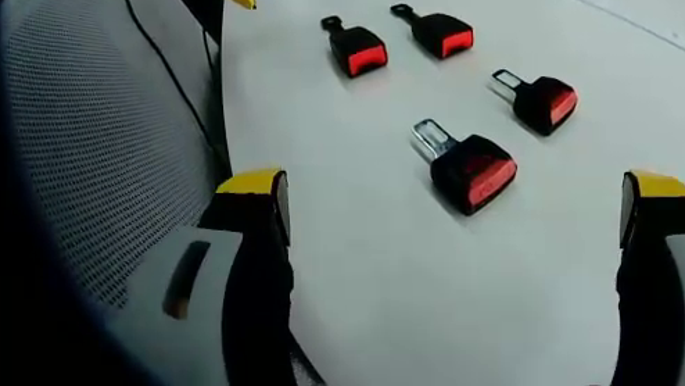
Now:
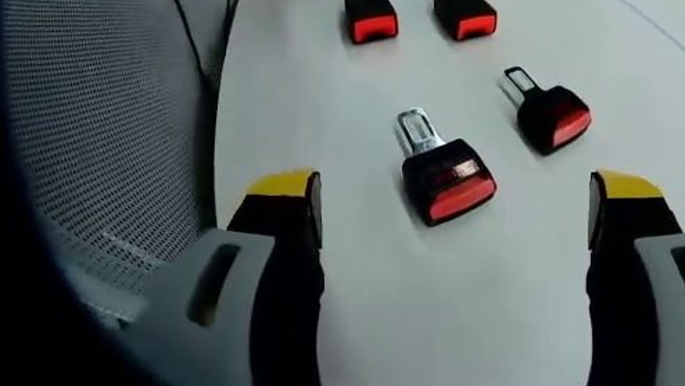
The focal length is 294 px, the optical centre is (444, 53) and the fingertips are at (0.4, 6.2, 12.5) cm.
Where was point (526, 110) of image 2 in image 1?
[519, 103]
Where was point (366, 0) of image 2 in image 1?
[352, 36]
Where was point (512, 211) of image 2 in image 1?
[533, 186]
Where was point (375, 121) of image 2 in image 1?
[387, 137]
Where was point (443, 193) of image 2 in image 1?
[475, 180]
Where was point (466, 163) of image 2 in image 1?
[487, 151]
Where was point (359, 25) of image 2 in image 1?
[353, 59]
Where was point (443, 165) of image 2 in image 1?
[467, 158]
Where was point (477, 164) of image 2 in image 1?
[497, 150]
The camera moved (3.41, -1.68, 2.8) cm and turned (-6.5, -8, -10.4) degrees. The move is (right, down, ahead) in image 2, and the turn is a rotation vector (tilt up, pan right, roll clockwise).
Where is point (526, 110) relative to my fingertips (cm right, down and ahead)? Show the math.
In image 1: (519, 103)
Lens distortion: small
With the camera's turn undone = (519, 103) rotated by (6.5, 8, 10.4) degrees = (555, 88)
Shift in x = 555 - 526 = 29 px
Pixels from centre = 555 - 444 = 111 px
Depth = (focal length · move right - pixels from centre · move ahead) / shift = (294 · 3.41 - 111 · 2.8) / 29 = (1002.54 - 310.8) / 29 = 691.74 / 29 = 23.9 cm
Right of the camera ≈ 6.8 cm
Down from the camera ≈ 4.8 cm
Offset = (right, down, depth) - fingertips = (6.8, 4.8, 23.9) - (0.4, 6.2, 12.5) = (6.4, -1.4, 11.4) cm
Between the fingers? no
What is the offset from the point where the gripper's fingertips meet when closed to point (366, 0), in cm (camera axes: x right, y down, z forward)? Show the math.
In image 1: (352, 36)
Lens distortion: small
With the camera's turn undone = (352, 36) rotated by (6.5, 8, 10.4) degrees = (402, -9)
Shift in x = 402 - 366 = 36 px
Pixels from centre = 402 - 444 = -42 px
Depth = (focal length · move right - pixels from centre · move ahead) / shift = (294 · 3.41 - (-42) · 2.8) / 36 = (1002.54 - (-117.6)) / 36 = 1120.14 / 36 = 31.1 cm
Right of the camera ≈ -8.6 cm
Down from the camera ≈ -5.8 cm
Offset = (right, down, depth) - fingertips = (-8.6, -5.8, 31.1) - (0.4, 6.2, 12.5) = (-9.0, -12.0, 18.6) cm
Between the fingers? no
